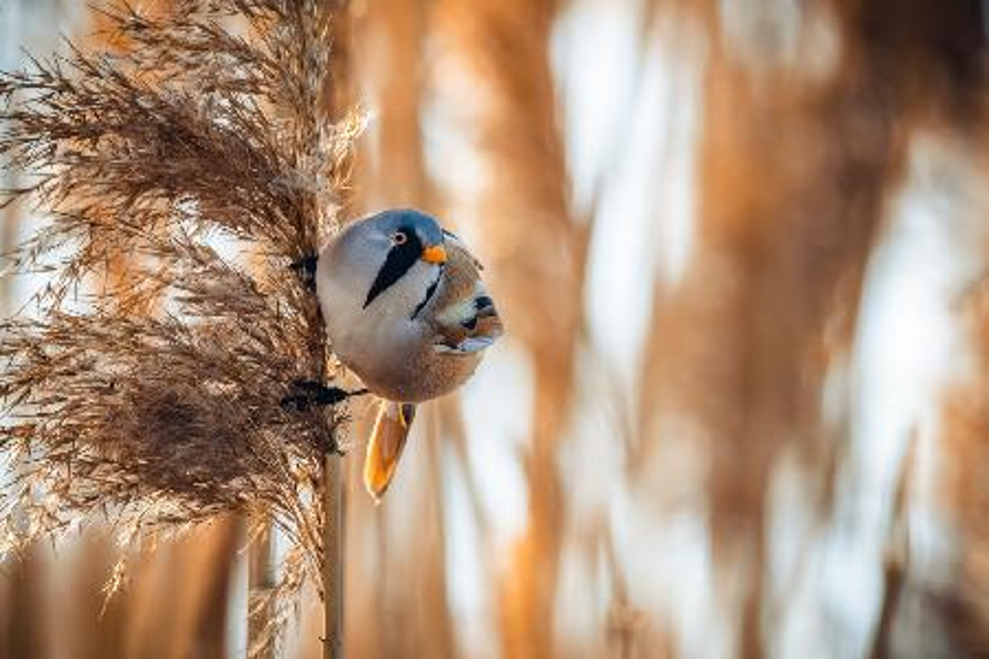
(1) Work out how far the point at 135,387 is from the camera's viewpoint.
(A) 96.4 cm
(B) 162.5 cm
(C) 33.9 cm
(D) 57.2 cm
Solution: D
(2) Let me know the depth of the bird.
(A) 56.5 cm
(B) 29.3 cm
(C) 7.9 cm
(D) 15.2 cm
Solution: A
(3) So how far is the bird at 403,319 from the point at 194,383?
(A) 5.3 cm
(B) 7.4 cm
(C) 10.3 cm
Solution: B
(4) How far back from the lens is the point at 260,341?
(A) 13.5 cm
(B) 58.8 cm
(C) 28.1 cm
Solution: B
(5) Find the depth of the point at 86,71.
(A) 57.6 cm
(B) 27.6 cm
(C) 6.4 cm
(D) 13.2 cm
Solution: A
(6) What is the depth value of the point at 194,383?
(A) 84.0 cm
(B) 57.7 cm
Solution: B
